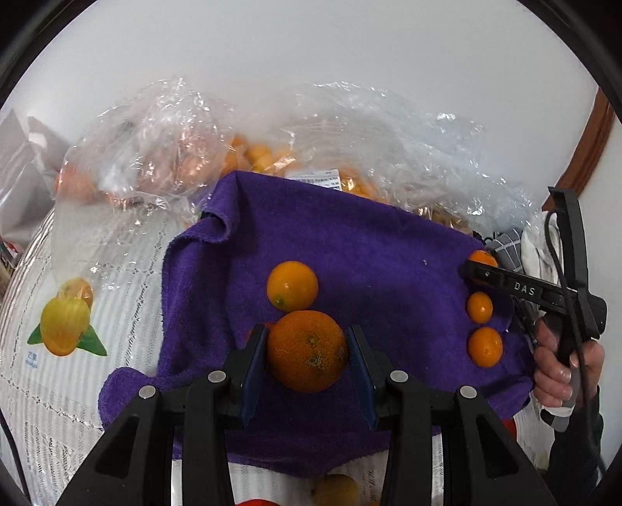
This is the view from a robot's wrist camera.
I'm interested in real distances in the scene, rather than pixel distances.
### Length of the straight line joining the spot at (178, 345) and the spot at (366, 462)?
13.3 centimeters

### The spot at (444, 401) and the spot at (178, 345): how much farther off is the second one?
3.6 centimeters

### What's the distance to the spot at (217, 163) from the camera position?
18.4 centimeters

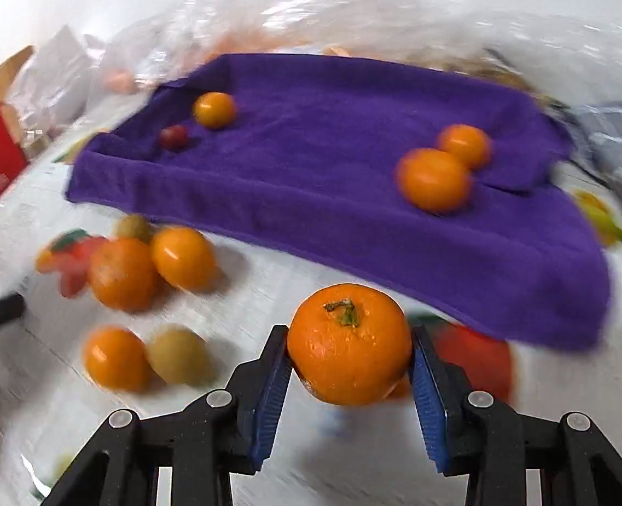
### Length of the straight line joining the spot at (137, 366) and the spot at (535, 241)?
19.2 centimeters

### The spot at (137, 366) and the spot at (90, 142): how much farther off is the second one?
9.3 centimeters

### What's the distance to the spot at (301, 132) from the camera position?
25.4 centimeters

